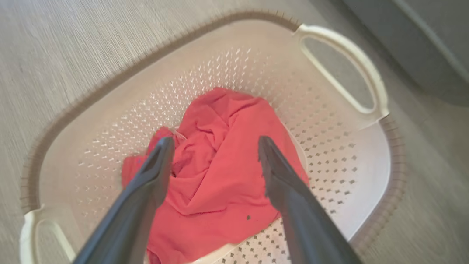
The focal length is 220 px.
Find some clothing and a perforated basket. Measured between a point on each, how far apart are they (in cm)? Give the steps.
Clothing: pixel (219, 175), depth ≈ 25.9 cm
Perforated basket: pixel (337, 150), depth ≈ 24.5 cm
Offset in the image plane ≈ 13.9 cm
Depth offset = 25.9 - 24.5 = 1.4 cm
Straight-line distance = √(offset in the image plane² + depth offset²) = √(13.9² + 1.4²) = 14.0 cm
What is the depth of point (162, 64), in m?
0.203
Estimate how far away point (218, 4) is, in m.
0.408
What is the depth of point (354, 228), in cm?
17.3
